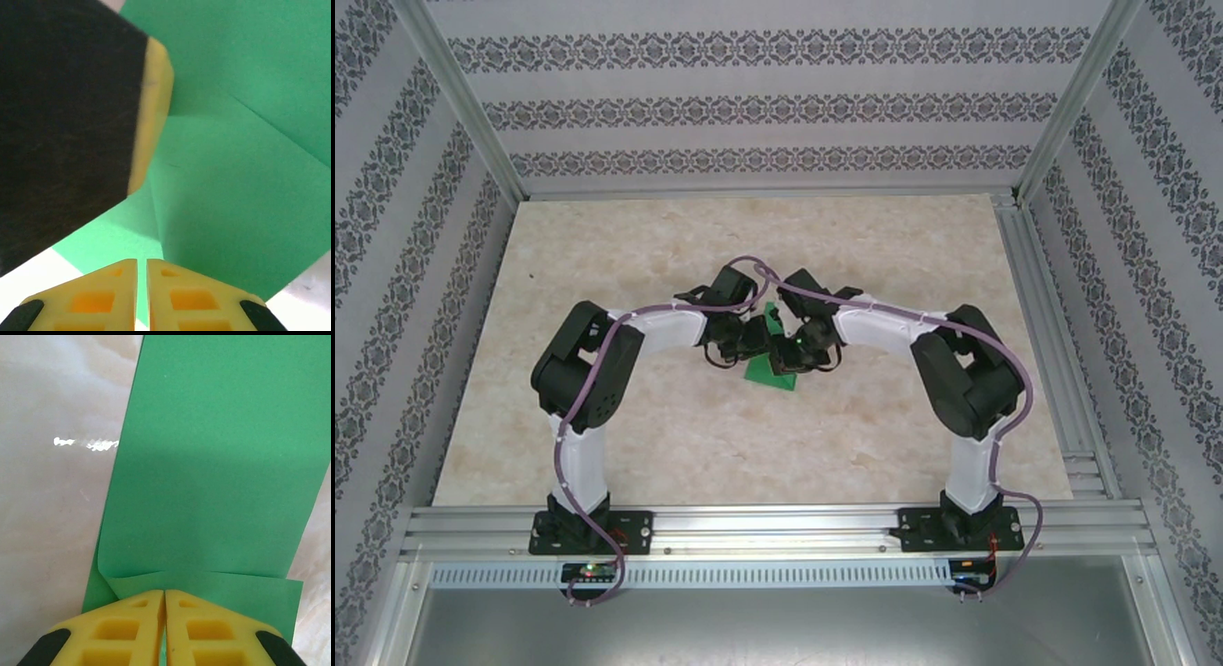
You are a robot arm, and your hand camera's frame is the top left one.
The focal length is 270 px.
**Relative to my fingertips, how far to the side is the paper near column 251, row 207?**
right by 35 millimetres

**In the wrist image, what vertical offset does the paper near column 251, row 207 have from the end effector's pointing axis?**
up by 23 millimetres

